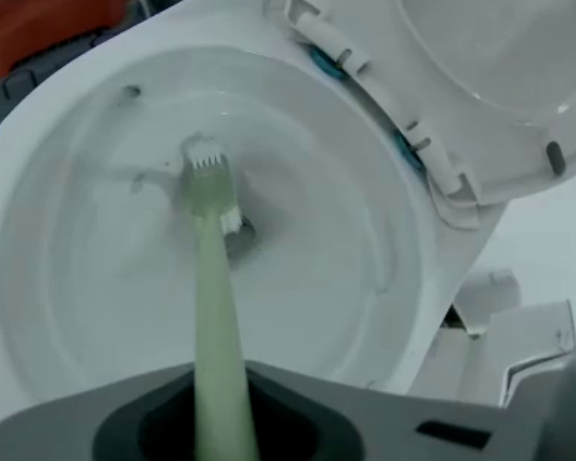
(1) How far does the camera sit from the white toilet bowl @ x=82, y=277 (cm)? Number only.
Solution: 11.8
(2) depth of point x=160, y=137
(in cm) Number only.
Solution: 18.3
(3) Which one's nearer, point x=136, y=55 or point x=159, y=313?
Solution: point x=136, y=55
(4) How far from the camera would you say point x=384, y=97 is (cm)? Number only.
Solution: 22.8
